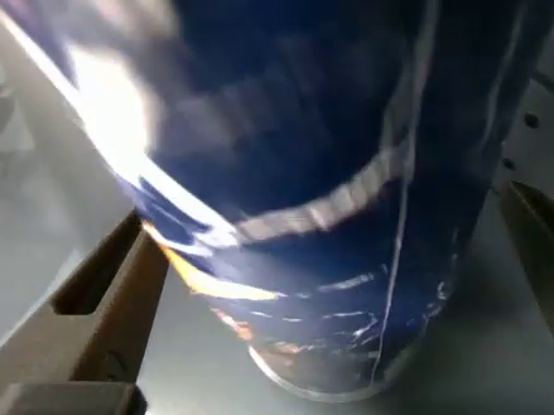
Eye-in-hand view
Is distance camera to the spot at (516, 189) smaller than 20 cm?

yes

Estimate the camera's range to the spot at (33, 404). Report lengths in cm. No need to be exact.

6

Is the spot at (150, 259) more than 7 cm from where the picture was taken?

yes

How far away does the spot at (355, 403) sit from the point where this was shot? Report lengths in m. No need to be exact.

0.14

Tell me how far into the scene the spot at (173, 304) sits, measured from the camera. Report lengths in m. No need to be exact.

0.17

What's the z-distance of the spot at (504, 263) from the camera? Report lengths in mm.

161

